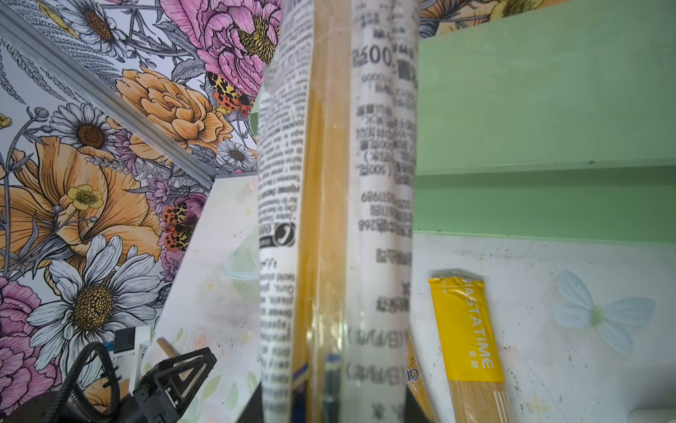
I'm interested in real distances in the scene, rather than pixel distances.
Point x=562, y=82 from point x=483, y=42, distance? Use a full sentence.
Answer:
In the real scene, point x=562, y=82 and point x=483, y=42 are separated by 3.8 inches, point to point.
how far away is point x=185, y=245 from point x=83, y=251
Tell me briefly.
Answer:
Straight-line distance, point x=83, y=251 to point x=185, y=245: 10.1 inches.
Can you tell me which is farther away, point x=185, y=245 or point x=513, y=336? Use a full sentence.
Answer:
Comparing point x=185, y=245 with point x=513, y=336, the object at greater depth is point x=185, y=245.
At what distance from the camera does point x=562, y=82 appear? Use a full sentence.
Answer:
Seen from the camera, point x=562, y=82 lies at a depth of 8.7 inches.
Which sits in front relative to the camera, point x=585, y=300 or point x=289, y=215? Use a full sentence.
Answer:
Weighing point x=585, y=300 against point x=289, y=215 for camera distance, the nearer is point x=289, y=215.
Need depth of point x=483, y=42 from the camera. Tell me briefly.
Answer:
Point x=483, y=42 has a depth from the camera of 10.8 inches.
